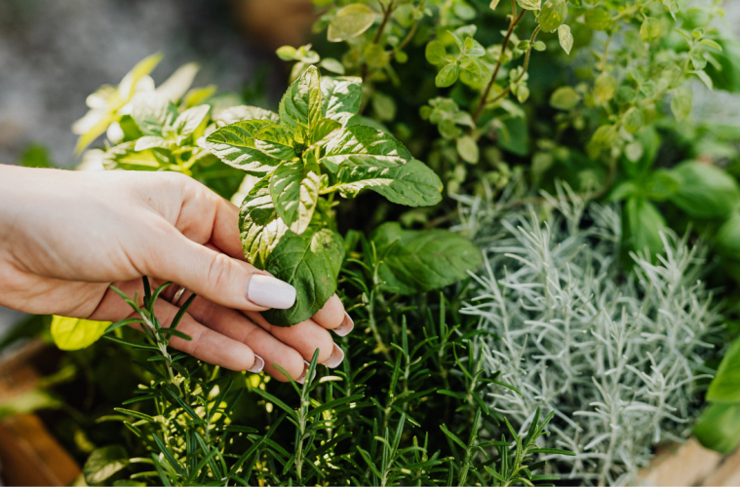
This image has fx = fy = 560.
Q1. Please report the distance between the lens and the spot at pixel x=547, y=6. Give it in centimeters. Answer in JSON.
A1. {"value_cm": 24.9}

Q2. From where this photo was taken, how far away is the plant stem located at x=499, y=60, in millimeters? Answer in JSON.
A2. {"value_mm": 286}

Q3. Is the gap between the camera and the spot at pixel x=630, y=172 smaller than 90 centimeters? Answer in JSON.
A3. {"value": true}

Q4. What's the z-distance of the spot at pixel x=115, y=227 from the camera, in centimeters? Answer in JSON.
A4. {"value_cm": 24.8}

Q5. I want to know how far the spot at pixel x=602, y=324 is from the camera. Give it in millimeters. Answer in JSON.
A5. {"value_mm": 289}

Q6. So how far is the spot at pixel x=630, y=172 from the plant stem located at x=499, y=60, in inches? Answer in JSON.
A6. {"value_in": 5.5}

